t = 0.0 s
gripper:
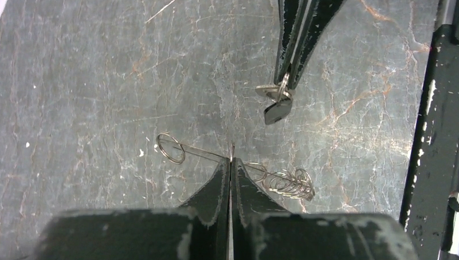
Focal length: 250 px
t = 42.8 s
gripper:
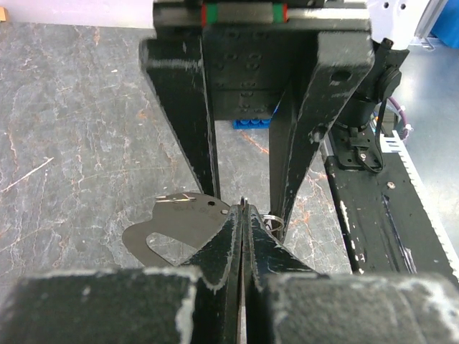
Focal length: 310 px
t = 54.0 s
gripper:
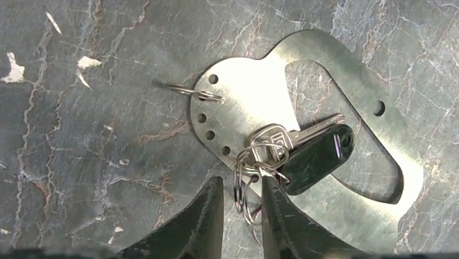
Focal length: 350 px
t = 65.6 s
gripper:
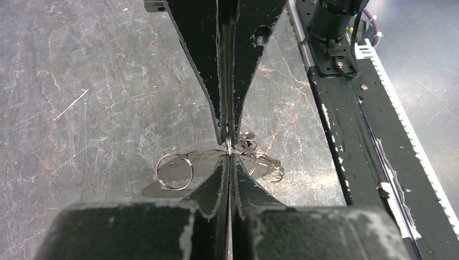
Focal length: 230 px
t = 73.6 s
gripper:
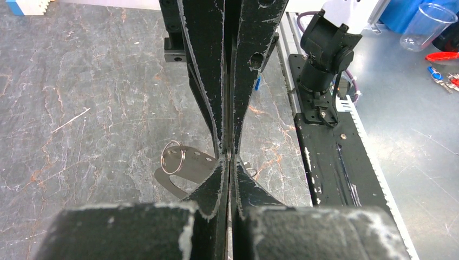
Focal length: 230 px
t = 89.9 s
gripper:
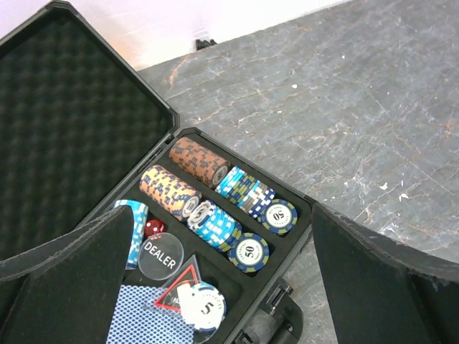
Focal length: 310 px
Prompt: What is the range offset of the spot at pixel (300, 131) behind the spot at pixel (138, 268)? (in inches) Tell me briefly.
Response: Approximately 4.7 in.

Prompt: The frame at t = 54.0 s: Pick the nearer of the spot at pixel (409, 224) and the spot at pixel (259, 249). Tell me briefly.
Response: Pretty sure it's the spot at pixel (259, 249).

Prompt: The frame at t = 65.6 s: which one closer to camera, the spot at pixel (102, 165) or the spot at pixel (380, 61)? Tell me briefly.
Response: The spot at pixel (102, 165) is nearer.

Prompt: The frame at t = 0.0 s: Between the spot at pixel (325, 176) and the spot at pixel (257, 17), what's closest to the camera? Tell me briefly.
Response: It's the spot at pixel (325, 176).

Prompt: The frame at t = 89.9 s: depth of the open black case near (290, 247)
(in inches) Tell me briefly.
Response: Looks like 12.4 in.

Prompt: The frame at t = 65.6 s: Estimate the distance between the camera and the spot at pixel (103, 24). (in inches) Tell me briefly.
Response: Maybe 17.9 in.

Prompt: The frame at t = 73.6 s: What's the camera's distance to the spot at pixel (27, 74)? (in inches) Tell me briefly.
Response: I'd say 17.1 in.

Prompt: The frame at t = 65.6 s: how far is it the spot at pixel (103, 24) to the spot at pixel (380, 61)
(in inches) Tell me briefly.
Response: roughly 20.7 in

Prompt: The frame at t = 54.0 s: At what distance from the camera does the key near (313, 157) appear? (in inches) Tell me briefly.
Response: Roughly 6.5 in from the viewpoint.

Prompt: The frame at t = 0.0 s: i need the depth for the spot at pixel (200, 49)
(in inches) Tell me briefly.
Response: Depth: 14.7 in.

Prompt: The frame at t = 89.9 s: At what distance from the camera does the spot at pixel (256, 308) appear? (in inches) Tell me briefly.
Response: About 11.6 in from the camera.

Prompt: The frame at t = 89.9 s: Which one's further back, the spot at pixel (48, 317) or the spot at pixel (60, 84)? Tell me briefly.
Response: The spot at pixel (60, 84) is further.

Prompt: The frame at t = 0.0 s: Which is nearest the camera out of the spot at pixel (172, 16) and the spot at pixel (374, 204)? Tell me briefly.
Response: Going with the spot at pixel (374, 204).

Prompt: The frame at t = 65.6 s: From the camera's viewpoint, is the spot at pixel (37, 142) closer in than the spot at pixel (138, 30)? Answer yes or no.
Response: yes

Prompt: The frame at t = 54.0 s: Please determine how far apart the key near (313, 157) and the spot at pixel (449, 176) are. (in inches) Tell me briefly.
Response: Straight line: 4.1 in.

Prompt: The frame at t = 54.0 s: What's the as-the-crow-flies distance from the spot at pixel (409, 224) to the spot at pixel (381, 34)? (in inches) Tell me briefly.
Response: Best guess: 4.6 in.

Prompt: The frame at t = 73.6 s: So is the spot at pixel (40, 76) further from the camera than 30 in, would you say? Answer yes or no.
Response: no

